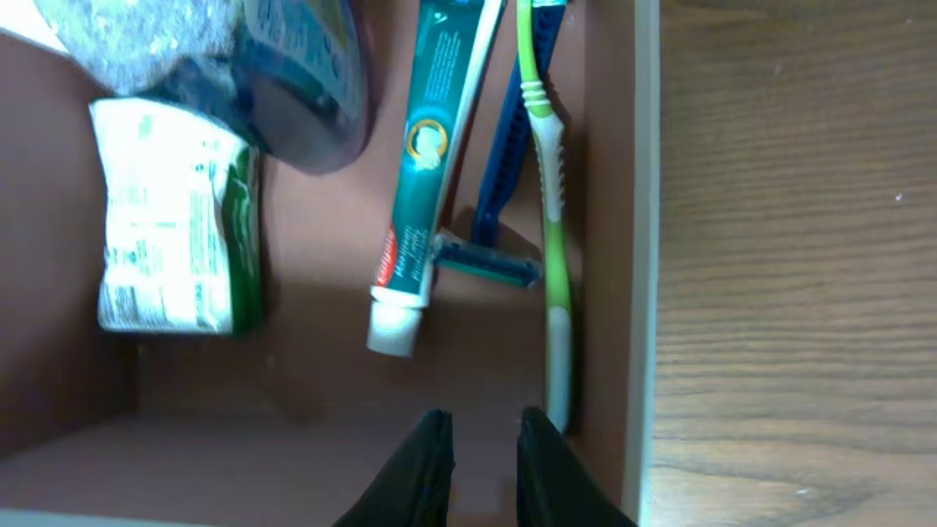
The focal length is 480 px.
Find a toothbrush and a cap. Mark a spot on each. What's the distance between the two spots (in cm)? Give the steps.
Toothbrush: at (545, 122), depth ~ 18.0 cm
Cap: at (396, 321), depth ~ 16.9 cm
Difference in the image plane ~ 9.2 cm
Depth difference = 18.0 - 16.9 = 1.1 cm
Distance = sqrt(difference in the image plane**2 + depth difference**2) = sqrt(9.2**2 + 1.1**2) = 9.3 cm
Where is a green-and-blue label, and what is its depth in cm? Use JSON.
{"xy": [447, 30], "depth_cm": 17.3}
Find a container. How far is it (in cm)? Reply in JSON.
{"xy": [215, 431], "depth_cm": 18.3}
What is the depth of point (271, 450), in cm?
16.6
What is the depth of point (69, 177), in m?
0.167
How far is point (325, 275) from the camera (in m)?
0.193
